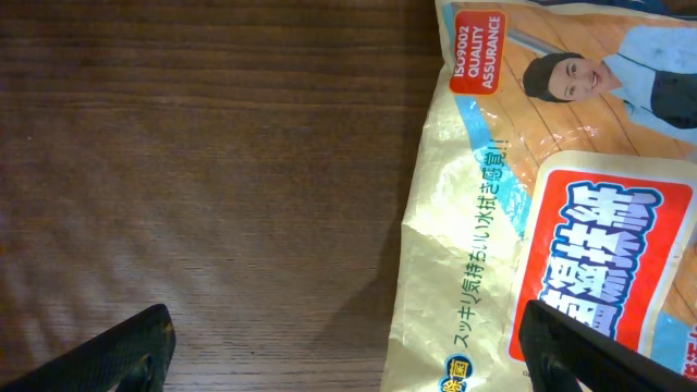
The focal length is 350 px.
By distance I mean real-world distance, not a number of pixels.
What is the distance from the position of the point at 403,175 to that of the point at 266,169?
0.212 ft

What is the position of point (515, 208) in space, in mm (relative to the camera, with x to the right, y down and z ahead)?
(65, 5, 138)

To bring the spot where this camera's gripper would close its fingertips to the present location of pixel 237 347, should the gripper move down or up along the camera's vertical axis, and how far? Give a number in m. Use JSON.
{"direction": "down", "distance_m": 0.051}

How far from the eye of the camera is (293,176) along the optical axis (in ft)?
0.55

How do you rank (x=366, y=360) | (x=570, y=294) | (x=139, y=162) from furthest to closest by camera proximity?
1. (x=366, y=360)
2. (x=139, y=162)
3. (x=570, y=294)

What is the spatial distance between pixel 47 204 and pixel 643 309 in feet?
0.90

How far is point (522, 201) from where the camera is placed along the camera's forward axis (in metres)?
0.14

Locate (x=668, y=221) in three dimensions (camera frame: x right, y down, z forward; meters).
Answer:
(0.115, 0.009, 0.126)

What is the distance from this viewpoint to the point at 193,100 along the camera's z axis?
6.29 inches

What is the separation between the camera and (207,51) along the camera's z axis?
154 millimetres

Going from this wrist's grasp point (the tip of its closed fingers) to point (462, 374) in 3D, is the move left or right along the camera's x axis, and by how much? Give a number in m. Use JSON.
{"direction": "right", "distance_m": 0.049}

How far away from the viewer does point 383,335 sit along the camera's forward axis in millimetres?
192

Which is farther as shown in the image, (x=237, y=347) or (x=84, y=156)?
(x=237, y=347)

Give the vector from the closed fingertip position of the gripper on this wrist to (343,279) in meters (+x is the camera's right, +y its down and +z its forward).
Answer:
(-0.002, 0.009, 0.088)

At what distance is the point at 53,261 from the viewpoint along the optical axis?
186mm

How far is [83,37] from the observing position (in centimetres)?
15.4

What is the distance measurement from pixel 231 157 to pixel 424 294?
10.6cm

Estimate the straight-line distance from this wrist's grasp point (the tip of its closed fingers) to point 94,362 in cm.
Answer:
5.6

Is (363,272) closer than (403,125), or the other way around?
(403,125)

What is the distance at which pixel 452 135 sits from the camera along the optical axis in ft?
0.43

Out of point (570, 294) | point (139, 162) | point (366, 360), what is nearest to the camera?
point (570, 294)

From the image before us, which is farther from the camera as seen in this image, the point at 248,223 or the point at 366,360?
the point at 366,360

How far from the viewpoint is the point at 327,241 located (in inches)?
6.97

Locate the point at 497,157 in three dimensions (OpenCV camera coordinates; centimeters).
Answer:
(5.5, -1.5, 13.1)

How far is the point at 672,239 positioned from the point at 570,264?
1.35 inches

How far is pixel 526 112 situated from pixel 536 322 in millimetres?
74
